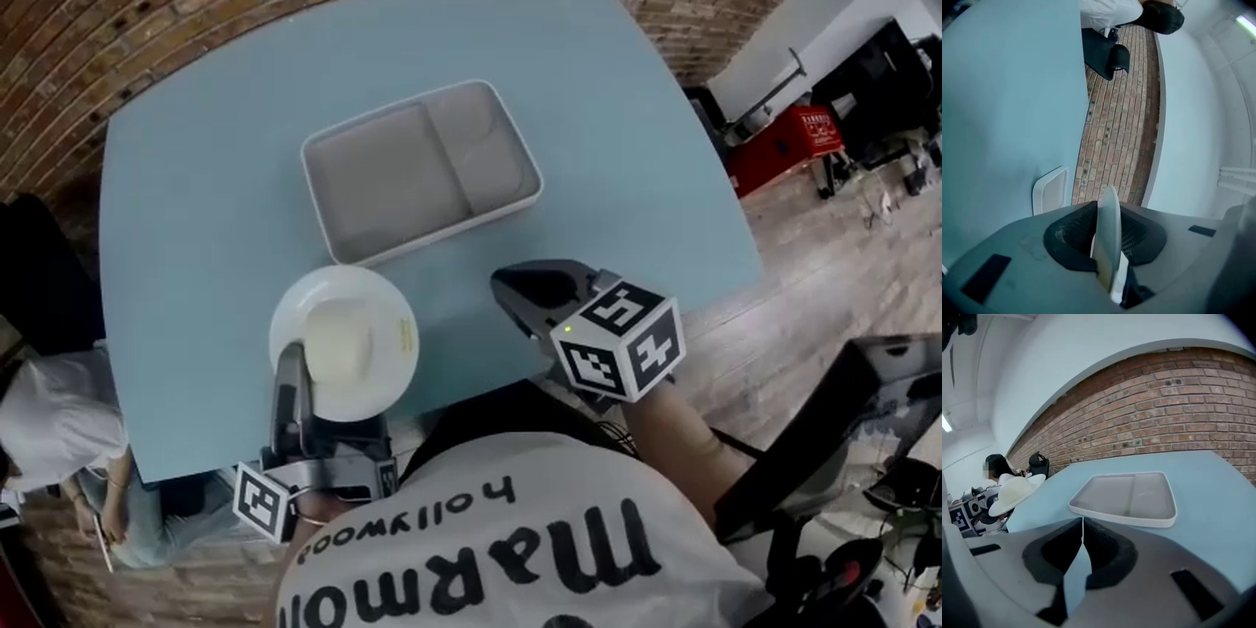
Find the distance between pixel (1009, 406) and the camera. A rough figure will do. 913 mm
I need to know: is the dish at (1014, 492) over 67 mm from the camera? Write 1 for yes and 0 for no. 1
closer one? pixel (1064, 407) / pixel (1046, 513) pixel (1046, 513)
What's the depth to the tray at (1127, 498)? A rough figure will do. 278 mm
From the camera, how far is pixel (1166, 499)? A rough figure will do. 226 mm
Quick one: depth of pixel (1153, 413)? A rough figure will do. 522 mm
